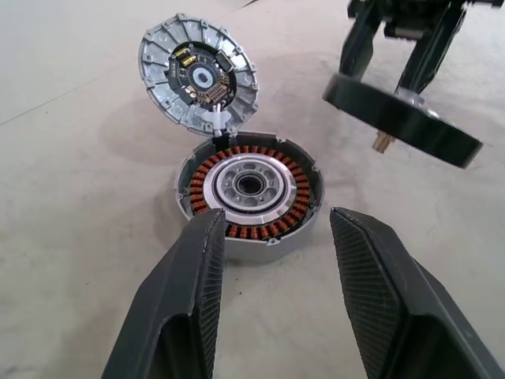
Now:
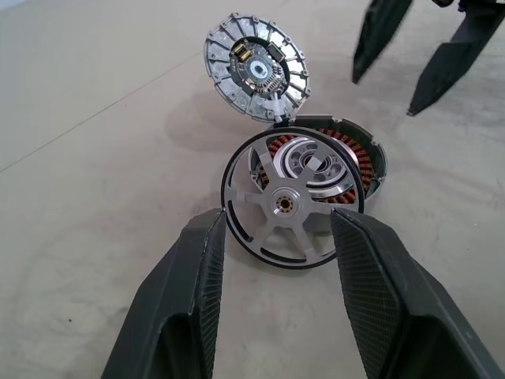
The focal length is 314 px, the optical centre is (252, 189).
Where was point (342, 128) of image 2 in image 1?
[284, 149]
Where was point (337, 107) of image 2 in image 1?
[282, 126]
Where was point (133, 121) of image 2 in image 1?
[56, 128]
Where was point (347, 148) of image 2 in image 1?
[287, 171]
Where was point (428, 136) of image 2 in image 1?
[372, 159]
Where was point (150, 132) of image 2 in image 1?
[74, 142]
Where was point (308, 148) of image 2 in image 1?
[244, 168]
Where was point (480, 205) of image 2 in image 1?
[420, 234]
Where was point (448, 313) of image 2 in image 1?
on the gripper
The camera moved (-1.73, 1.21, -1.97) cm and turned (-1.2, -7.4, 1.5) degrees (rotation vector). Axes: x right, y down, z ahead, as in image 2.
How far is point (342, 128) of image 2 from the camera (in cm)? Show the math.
Same point in image 1: (284, 149)
Lens distortion: small
With the camera's turn undone = (284, 149) rotated by (1.2, 7.4, -1.5) degrees = (325, 140)
Disparity in x = 325 - 342 = -17 px
Pixels from centre = 325 - 252 = 73 px
Depth = (focal length * move right - pixels from centre * move ahead) / disparity = (314 * (-1.73) - 73 * (-1.97)) / (-17) = (-543.22 - (-143.81)) / (-17) = -399.41 / (-17) = 23.5 cm
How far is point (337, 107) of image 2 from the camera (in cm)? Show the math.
Same point in image 1: (282, 126)
Lens distortion: small
With the camera's turn undone = (282, 126) rotated by (1.2, 7.4, -1.5) degrees = (322, 116)
Disparity in x = 322 - 337 = -15 px
Pixels from centre = 322 - 252 = 70 px
Depth = (focal length * move right - pixels from centre * move ahead) / disparity = (314 * (-1.73) - 70 * (-1.97)) / (-15) = (-543.22 - (-137.9)) / (-15) = -405.32 / (-15) = 27.0 cm
